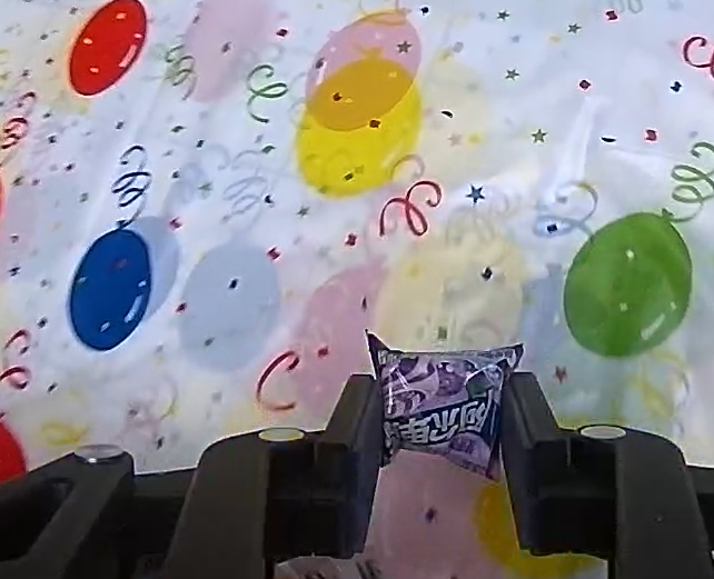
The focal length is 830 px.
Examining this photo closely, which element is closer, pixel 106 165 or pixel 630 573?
pixel 630 573

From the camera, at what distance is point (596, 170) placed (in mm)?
252

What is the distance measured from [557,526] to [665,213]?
0.165 meters

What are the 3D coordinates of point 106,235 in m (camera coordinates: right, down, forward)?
(-0.096, -0.019, 0.307)

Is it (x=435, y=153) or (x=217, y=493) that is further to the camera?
(x=435, y=153)

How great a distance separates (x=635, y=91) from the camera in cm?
25.4

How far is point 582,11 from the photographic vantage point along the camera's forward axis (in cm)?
26.9

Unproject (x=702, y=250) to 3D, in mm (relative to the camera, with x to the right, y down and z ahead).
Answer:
(103, -10, 233)

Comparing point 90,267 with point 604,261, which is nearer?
point 604,261

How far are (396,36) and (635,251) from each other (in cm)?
11.9

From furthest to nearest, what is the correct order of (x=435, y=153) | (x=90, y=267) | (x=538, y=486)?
(x=90, y=267) > (x=435, y=153) > (x=538, y=486)

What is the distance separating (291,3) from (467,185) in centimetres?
11.0

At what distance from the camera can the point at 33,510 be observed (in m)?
0.085

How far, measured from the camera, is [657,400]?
0.226m

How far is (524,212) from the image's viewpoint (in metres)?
0.256

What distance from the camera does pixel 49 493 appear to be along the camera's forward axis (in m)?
0.087

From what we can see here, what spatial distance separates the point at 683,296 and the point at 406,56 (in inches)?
5.08

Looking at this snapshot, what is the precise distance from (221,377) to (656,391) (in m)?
0.138

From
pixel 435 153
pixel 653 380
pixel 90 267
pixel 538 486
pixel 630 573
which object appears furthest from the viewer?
pixel 90 267

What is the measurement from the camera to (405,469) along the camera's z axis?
24.5 centimetres

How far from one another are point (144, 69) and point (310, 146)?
0.090 m

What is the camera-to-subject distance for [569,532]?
100 mm

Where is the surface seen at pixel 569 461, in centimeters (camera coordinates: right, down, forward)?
(2.7, 2.3, 10.4)
